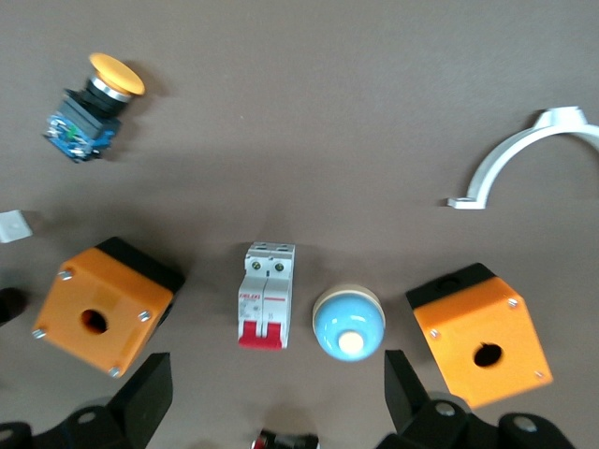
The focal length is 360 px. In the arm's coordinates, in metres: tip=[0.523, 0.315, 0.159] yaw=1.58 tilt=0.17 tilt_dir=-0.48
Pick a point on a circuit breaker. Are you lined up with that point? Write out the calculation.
Circuit breaker: at (266, 296)
Where the gripper would land: (301, 247)
Gap right in the picture ≈ -0.021 m
Gap up in the picture ≈ -0.015 m
Picture right, in the arm's axes = (cos(yaw), sin(yaw)) = (cos(1.58), sin(1.58)) = (-0.009, 1.000)
Picture up, in the arm's axes = (-sin(yaw), cos(yaw)) = (-1.000, -0.009)
Move = gap right · picture right + gap up · picture up = -0.021 · (-0.009, 1.000) + (-0.015) · (-1.000, -0.009) = (0.015, -0.021) m
New position = tip + move = (0.523, 0.315) + (0.015, -0.021) = (0.538, 0.294) m
Distance to move = √(0.015² + (-0.021)²) = 0.026 m
Lined up (within 0.02 m)? 0.026 ≥ 0.02, so no
